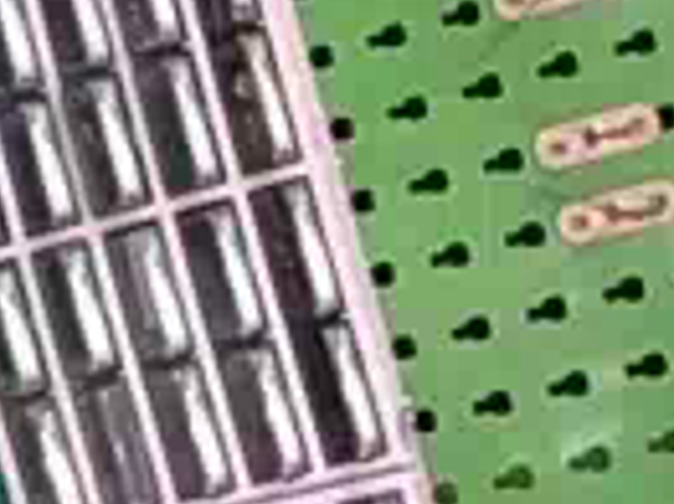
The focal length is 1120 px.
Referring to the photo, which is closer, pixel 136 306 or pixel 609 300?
pixel 136 306

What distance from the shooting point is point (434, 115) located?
0.736 meters

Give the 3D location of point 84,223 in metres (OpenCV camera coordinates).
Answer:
(-0.139, -0.016, 0.600)

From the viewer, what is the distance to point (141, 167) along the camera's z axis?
597 mm

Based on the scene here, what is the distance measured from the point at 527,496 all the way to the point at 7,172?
0.393m

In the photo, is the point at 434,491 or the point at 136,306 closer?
the point at 136,306

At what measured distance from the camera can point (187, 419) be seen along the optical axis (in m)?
0.609

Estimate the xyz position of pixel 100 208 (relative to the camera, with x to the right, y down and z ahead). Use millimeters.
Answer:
(-131, -24, 601)

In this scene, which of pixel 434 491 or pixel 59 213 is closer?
pixel 59 213

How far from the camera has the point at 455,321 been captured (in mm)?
745

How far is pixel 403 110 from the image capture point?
748 millimetres

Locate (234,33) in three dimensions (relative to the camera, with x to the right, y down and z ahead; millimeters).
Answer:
(-56, -117, 587)

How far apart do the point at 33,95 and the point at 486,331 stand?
1.109 ft

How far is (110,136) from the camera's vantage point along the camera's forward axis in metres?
0.596

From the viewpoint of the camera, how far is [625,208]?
0.732 m

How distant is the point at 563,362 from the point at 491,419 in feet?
0.194

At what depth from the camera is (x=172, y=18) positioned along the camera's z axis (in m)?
0.587

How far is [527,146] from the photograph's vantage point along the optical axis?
0.734 m

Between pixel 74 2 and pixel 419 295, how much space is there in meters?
0.299

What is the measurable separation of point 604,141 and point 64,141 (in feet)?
1.134

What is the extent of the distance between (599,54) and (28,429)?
0.422 metres
